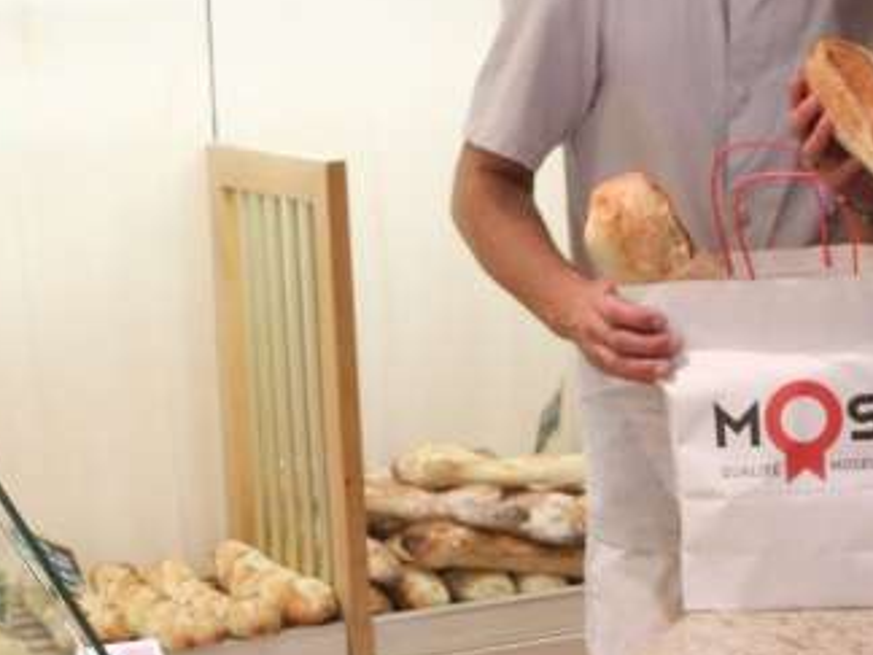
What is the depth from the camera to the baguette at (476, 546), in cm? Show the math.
Edge pixels: (392, 539), (582, 552)
Physical size across the view: about 28.8 cm
Apparent size = sqrt((582 - 392)^2 + (552 - 539)^2) = 190 px
Focal length: about 2480 px
Depth = focal length * physical size / apparent size = 2480 * 28.8 / 190 = 375.9 cm
